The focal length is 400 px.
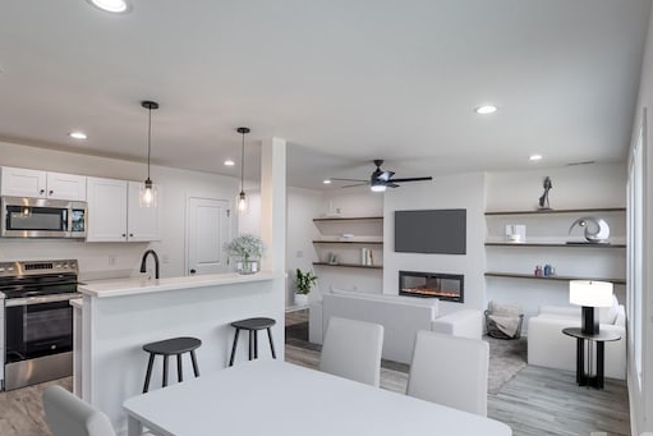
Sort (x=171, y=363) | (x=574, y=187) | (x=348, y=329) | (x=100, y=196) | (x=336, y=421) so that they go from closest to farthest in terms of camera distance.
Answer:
1. (x=336, y=421)
2. (x=348, y=329)
3. (x=171, y=363)
4. (x=100, y=196)
5. (x=574, y=187)

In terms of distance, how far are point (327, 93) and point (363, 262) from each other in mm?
5793

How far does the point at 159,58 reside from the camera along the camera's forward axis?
2328mm

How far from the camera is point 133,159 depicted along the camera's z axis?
530 centimetres

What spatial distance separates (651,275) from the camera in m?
1.81

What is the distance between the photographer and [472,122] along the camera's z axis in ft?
12.0

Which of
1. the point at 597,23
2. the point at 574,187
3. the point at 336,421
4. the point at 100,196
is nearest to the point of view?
the point at 336,421

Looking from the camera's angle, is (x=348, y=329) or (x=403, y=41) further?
(x=348, y=329)

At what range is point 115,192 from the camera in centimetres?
493

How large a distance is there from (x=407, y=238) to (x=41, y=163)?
5.68 metres

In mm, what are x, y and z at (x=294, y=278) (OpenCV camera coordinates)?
(-681, 1272, 8380)

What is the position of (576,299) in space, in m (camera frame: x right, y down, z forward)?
(2.44, 0.80, 3.98)

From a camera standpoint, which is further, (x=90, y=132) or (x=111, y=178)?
(x=111, y=178)

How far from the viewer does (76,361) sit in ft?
9.87

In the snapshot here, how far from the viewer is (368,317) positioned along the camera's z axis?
4910 millimetres

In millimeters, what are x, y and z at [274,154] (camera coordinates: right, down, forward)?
(-545, -651, 4156)

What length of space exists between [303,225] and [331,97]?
580 cm

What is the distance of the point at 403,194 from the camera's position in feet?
24.8

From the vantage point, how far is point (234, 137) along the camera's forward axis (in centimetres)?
410

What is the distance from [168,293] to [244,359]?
1101 millimetres

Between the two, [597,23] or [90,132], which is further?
[90,132]

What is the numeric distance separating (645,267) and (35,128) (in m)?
4.83

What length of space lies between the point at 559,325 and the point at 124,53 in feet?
16.4
